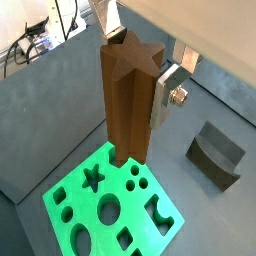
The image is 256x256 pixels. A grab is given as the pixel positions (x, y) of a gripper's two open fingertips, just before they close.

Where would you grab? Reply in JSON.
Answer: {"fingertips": [[197, 168], [204, 148]]}

